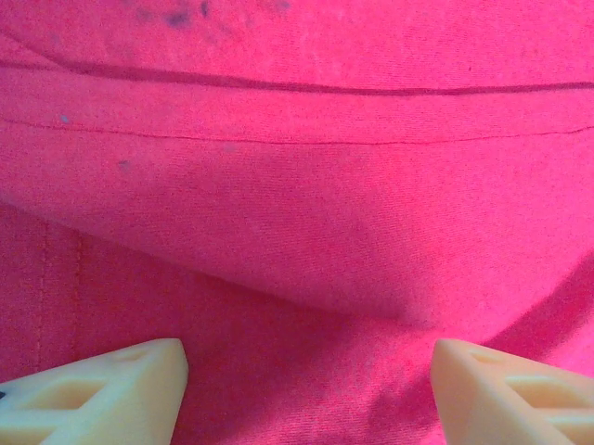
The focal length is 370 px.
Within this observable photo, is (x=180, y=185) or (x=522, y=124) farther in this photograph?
(x=522, y=124)

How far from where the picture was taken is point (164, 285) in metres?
0.09

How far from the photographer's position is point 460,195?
4.08 inches

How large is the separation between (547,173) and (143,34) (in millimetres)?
121

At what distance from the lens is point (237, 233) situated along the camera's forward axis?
9.0 centimetres

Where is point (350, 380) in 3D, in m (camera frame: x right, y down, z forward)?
(0.013, 0.043, 0.100)

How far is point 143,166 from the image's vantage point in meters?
0.08

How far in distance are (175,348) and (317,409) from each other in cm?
4.1

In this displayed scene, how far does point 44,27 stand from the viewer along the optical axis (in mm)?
79

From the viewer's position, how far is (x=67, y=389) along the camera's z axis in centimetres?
7.1

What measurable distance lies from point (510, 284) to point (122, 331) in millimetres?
111

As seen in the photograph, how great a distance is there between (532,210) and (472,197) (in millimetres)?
23

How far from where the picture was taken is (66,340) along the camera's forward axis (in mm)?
83

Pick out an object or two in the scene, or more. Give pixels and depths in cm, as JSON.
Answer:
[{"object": "inside-out t-shirt", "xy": [297, 184], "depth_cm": 9.2}]

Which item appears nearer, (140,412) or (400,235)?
(140,412)

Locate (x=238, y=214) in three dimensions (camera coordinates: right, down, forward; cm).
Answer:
(-1.6, -0.2, 9.0)

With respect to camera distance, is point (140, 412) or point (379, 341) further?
point (379, 341)

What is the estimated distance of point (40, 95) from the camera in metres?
0.08
